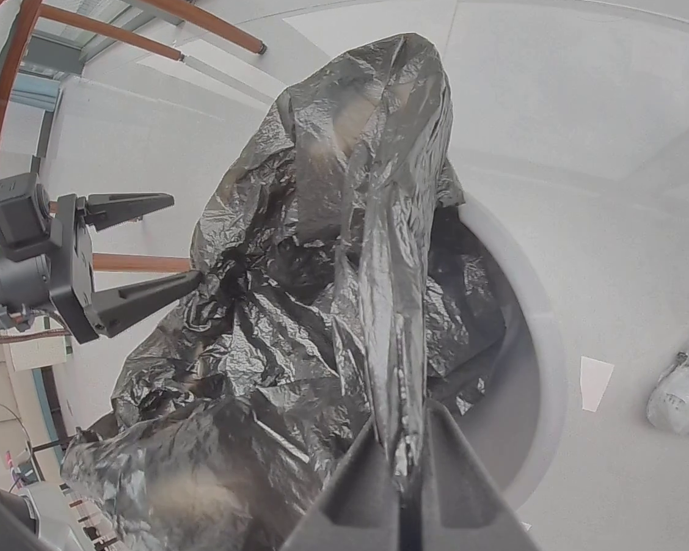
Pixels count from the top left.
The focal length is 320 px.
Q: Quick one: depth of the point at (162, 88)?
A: 28.2 inches
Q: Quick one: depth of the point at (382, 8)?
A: 14.1 inches
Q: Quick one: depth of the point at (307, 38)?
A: 17.1 inches
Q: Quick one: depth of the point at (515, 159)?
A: 11.4 inches
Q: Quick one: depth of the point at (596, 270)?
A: 10.0 inches
